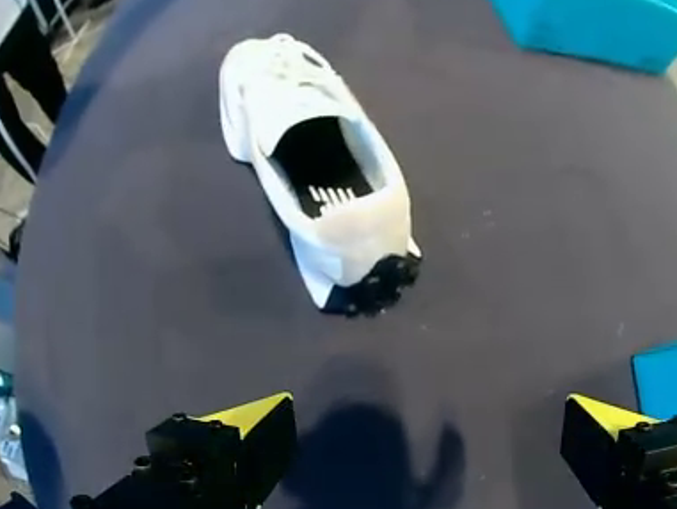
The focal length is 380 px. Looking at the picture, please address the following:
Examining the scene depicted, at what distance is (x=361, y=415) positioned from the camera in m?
0.267

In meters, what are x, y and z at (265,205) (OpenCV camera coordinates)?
(-0.067, -0.043, 0.331)

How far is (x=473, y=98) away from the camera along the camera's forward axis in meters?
0.369

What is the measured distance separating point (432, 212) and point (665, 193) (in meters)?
0.312

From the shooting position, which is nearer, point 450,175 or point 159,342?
point 159,342

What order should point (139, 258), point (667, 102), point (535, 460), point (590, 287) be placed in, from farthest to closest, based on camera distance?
point (667, 102), point (139, 258), point (590, 287), point (535, 460)

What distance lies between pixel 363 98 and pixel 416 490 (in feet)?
1.211

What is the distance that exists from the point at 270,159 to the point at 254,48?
0.425ft

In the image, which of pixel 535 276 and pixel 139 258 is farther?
pixel 139 258

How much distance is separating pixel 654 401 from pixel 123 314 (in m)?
0.488

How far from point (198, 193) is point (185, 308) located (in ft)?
0.356

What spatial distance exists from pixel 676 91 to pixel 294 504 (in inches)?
30.54

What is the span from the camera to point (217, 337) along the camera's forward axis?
293mm

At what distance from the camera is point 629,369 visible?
25.9cm

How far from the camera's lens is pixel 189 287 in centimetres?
30.9

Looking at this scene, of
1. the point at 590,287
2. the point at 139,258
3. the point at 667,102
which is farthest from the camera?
the point at 667,102

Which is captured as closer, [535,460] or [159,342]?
[535,460]

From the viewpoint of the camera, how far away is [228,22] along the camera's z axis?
436mm

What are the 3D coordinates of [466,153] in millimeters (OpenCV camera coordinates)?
(122, -100, 343)

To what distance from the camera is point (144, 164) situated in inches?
14.05

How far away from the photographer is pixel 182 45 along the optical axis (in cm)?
42.5

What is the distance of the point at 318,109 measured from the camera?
226 millimetres

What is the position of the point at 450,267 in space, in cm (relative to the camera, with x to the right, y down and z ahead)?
(9.4, 1.1, 30.4)
